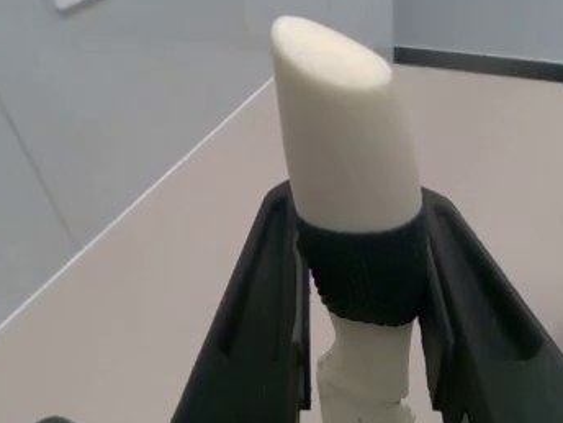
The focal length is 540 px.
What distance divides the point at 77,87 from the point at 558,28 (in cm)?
233.7

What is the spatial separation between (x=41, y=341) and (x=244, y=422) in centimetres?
59.7

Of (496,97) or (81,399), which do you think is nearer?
(81,399)

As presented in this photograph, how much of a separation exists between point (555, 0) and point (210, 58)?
202.3 cm

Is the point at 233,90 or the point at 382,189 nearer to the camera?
the point at 382,189

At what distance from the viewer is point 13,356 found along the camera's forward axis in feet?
1.903

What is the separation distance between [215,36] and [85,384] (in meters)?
0.555

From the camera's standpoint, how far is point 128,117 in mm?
726

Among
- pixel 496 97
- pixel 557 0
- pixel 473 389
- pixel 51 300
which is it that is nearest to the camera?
pixel 473 389

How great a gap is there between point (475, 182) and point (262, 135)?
1.165 ft

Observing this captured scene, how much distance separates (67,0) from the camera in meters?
0.604

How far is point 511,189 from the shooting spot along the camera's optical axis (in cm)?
72.2

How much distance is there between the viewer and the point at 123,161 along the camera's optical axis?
73.5 centimetres

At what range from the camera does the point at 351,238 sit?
86 millimetres

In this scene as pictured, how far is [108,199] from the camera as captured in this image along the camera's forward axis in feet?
2.377

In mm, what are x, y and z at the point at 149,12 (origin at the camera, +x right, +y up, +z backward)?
(-172, 260, -719)

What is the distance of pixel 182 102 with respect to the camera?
817 mm

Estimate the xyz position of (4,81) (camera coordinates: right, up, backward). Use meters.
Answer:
(-0.279, 0.131, -0.561)

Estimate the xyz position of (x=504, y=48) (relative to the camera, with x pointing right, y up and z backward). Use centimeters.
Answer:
(104.6, 76.4, -245.3)

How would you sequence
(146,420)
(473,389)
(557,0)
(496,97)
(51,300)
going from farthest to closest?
(557,0)
(496,97)
(51,300)
(146,420)
(473,389)

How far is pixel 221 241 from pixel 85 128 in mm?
213

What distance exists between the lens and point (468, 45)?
8.200 ft

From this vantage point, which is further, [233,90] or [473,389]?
[233,90]
